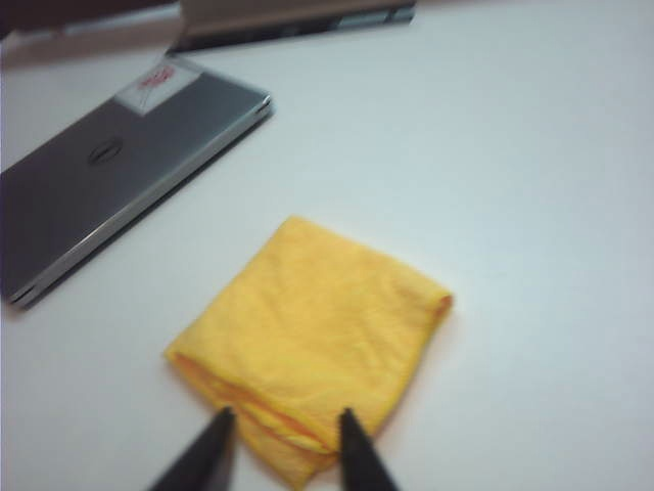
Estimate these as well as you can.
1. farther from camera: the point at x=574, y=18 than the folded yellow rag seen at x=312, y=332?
Yes.
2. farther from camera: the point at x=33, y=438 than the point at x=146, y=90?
No.
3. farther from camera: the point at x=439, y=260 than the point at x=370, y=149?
No.
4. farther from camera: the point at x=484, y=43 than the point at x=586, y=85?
Yes.
